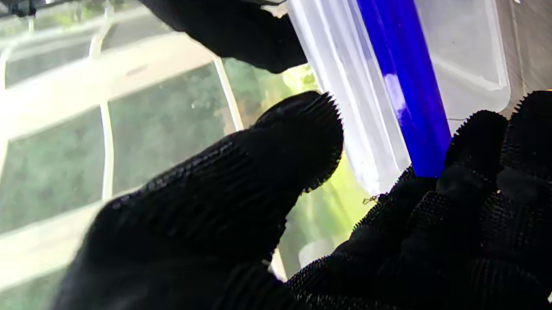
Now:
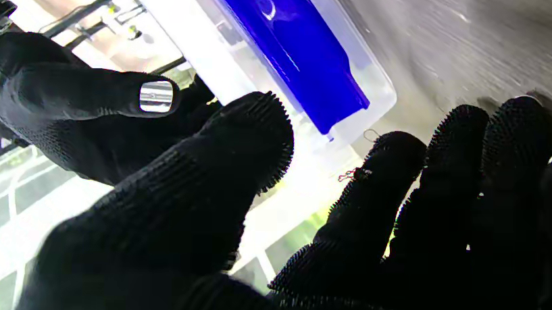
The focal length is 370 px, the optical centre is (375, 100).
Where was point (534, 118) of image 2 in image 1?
moved
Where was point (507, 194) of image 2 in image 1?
moved
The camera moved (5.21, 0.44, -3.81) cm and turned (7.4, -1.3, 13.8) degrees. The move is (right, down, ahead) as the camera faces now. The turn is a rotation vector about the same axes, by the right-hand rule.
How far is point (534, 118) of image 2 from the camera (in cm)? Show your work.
Same point in image 1: it moved, so can't triangulate
Estimated depth: about 9.1 cm
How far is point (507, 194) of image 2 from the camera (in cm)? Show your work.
Same point in image 1: it moved, so can't triangulate
Estimated depth: about 8.8 cm
